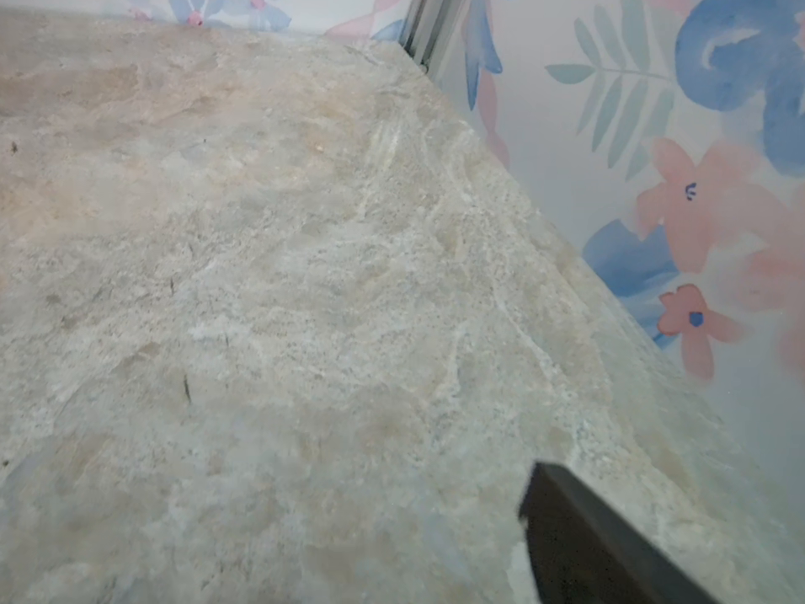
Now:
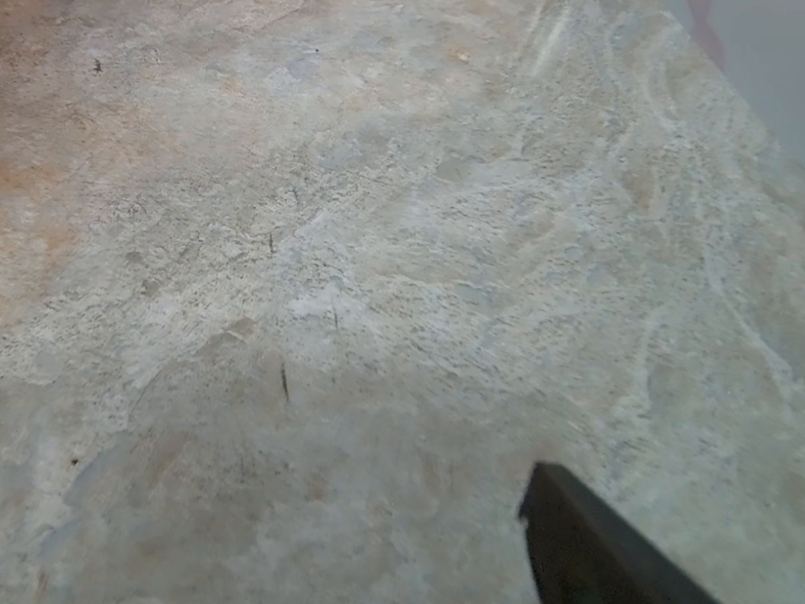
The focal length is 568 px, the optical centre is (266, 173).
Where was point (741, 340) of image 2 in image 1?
[519, 341]
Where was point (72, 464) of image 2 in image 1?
[3, 466]
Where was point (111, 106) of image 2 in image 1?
[28, 180]
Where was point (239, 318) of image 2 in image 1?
[147, 342]
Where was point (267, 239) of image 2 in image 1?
[168, 282]
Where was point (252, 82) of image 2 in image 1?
[151, 163]
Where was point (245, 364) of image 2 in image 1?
[153, 377]
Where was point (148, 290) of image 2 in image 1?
[67, 324]
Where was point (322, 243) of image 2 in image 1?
[213, 285]
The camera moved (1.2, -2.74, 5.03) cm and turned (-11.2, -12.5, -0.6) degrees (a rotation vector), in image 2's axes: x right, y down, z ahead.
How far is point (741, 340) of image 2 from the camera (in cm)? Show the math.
Match in image 1: (519, 341)
Lens distortion: small, but non-square pixels can throw off triangulation
Depth by eye ≈ 19.0 cm
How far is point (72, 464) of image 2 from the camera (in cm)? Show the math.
Match in image 1: (3, 466)
Lens distortion: small, but non-square pixels can throw off triangulation
Depth by eye ≈ 15.8 cm
